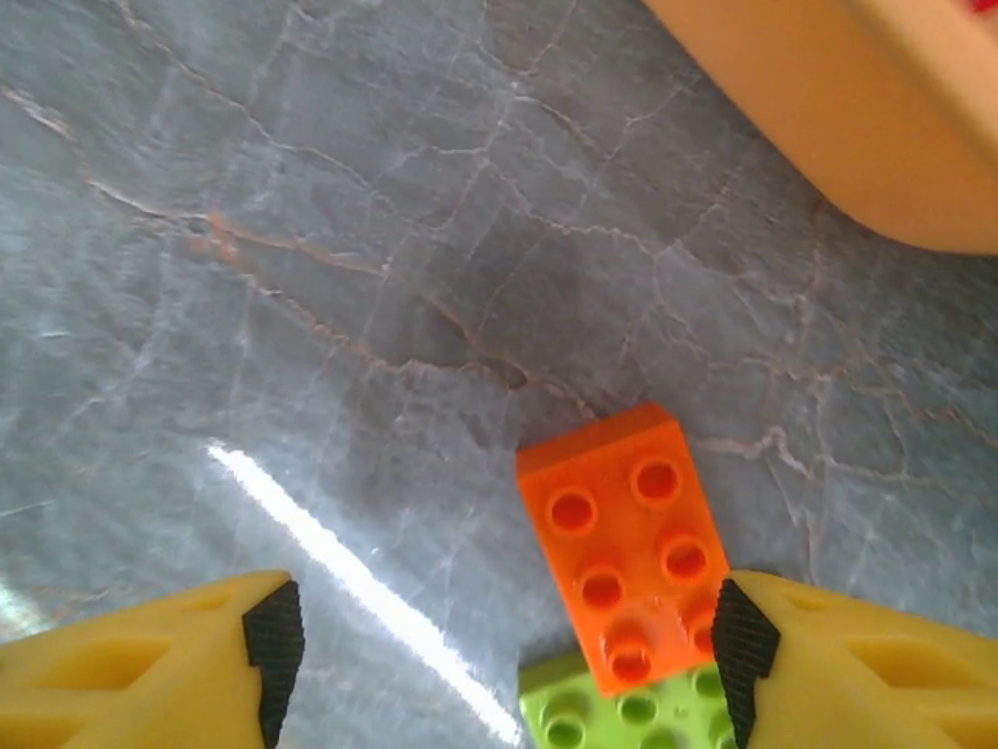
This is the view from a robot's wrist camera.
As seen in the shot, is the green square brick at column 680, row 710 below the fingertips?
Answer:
yes
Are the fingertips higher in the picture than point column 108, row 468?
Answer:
no
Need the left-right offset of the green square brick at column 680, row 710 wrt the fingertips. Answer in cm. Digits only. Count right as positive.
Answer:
3.6
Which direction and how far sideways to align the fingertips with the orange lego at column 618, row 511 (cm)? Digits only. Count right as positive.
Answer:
2.0
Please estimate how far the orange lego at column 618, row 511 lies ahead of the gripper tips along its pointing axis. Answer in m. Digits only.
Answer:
0.021
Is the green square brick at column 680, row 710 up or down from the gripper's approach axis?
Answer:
down
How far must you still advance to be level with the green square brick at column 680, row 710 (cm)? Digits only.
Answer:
1.4
